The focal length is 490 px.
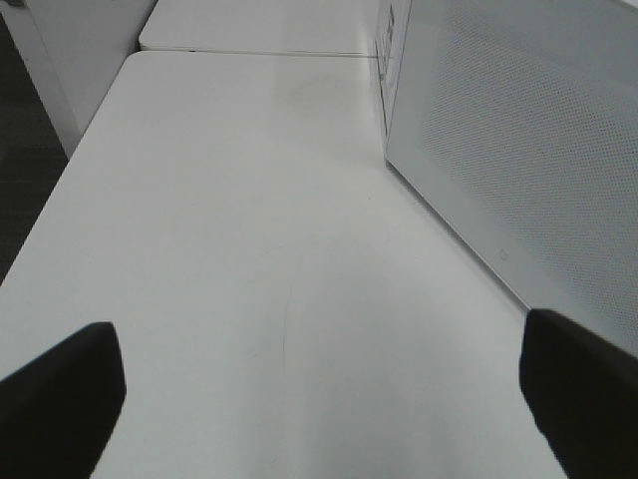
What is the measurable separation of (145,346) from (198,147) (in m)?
0.250

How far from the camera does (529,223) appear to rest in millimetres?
378

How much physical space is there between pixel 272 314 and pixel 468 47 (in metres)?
0.261

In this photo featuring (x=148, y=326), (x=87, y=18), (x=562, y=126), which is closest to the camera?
(x=562, y=126)

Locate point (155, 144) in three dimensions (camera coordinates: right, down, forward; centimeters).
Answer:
(-18.4, -8.4, 56.2)

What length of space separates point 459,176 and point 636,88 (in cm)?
17.4

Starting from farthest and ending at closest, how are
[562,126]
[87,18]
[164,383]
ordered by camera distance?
[87,18] > [164,383] > [562,126]

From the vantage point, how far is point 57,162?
1585mm

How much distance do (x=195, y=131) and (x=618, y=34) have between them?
1.434 feet

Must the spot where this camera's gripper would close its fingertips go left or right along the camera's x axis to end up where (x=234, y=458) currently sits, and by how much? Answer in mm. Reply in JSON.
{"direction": "left", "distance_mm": 55}

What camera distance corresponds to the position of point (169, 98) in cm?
62.3

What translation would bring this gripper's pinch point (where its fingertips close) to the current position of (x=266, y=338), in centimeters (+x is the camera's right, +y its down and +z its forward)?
(-4.1, 6.6, 27.6)

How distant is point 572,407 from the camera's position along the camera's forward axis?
100 mm

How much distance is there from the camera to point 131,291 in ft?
1.395

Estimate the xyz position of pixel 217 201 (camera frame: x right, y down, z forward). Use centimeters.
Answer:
(-10.2, -1.7, 50.3)

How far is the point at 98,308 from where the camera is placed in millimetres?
413

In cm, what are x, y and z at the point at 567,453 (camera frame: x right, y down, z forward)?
(5.2, 4.9, 10.3)

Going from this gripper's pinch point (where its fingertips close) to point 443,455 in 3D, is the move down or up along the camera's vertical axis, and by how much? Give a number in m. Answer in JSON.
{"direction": "down", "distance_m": 0.131}

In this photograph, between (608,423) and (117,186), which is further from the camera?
(117,186)

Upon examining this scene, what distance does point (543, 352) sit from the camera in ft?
0.360

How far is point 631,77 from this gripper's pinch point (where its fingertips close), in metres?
0.252

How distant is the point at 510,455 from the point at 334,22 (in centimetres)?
64.4

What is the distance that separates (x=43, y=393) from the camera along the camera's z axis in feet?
0.291

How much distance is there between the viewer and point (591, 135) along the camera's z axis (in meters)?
0.304

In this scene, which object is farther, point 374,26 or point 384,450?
point 374,26

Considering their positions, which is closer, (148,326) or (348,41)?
(148,326)

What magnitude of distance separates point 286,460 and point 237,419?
4.5cm
